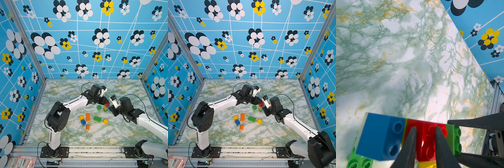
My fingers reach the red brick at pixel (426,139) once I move 3 mm to the right, 3 mm down and 6 mm back.
